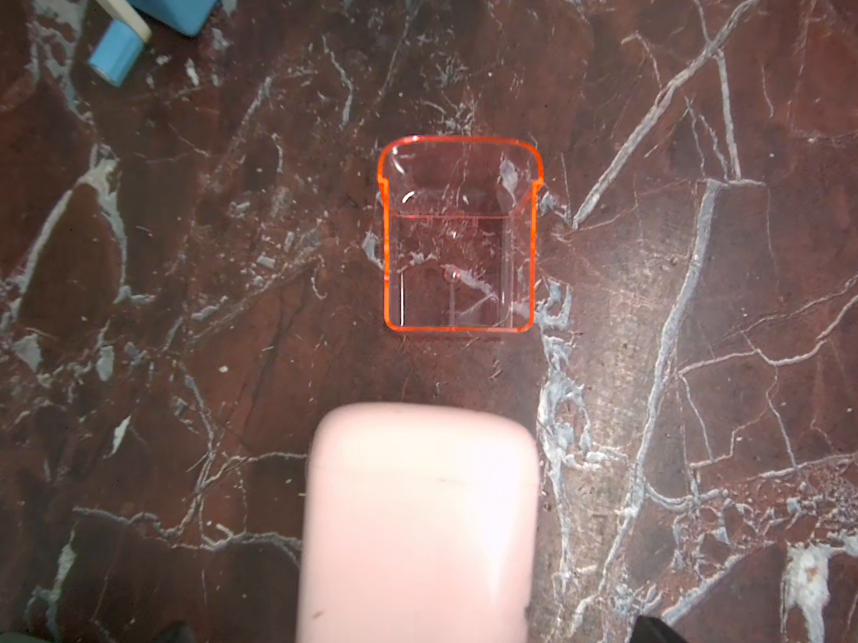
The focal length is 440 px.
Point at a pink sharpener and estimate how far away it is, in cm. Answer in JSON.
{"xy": [424, 479], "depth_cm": 9.7}
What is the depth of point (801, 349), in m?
0.18
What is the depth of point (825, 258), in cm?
17.9
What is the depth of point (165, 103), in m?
0.19
